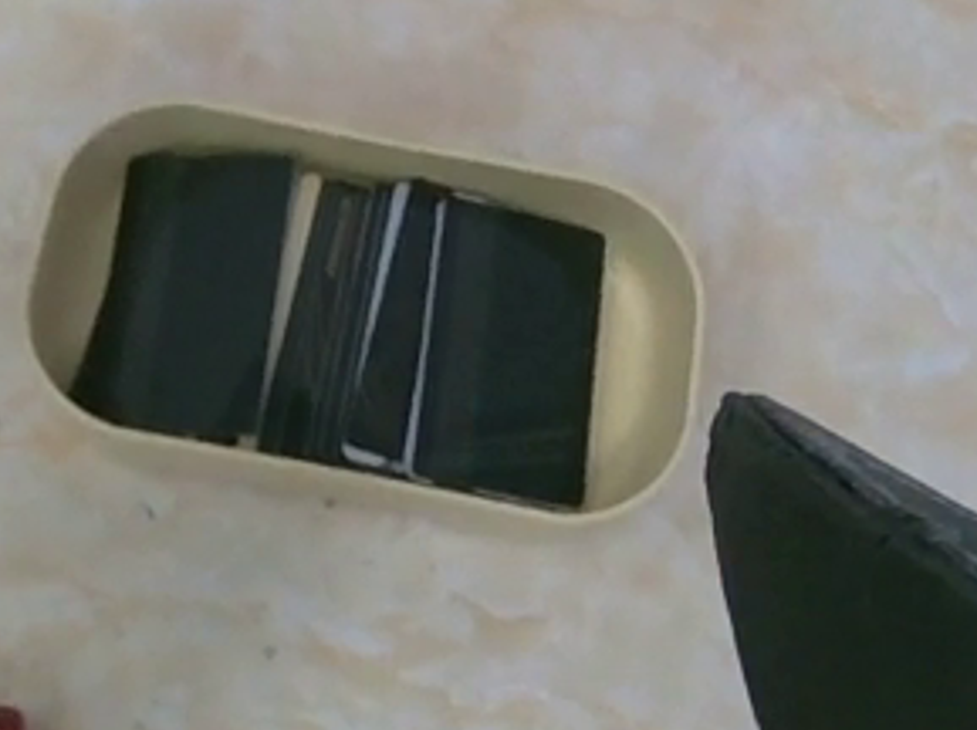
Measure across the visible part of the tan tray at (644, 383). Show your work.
Actual size ≈ 19.5 cm
Opposite edges: (39, 262), (694, 381)
Size in pixels = √((694 - 39)² + (381 - 262)²) = 666 px
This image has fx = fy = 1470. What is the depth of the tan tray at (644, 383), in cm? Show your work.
Depth = focal length × actual size / size in pixels = 1470 × 19.5 / 666 = 43.0 cm
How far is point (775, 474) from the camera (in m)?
0.130
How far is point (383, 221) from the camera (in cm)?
43.7
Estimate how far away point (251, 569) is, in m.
0.425
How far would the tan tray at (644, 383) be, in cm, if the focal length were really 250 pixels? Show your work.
Depth = focal length × actual size / size in pixels = 250 × 19.5 / 666 = 7.3 cm
